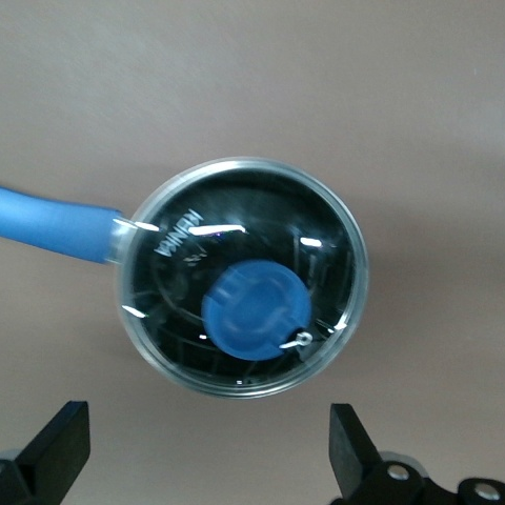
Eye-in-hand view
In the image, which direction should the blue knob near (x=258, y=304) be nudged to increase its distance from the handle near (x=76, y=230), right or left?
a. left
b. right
b
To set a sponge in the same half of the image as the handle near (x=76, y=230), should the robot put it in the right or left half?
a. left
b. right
a
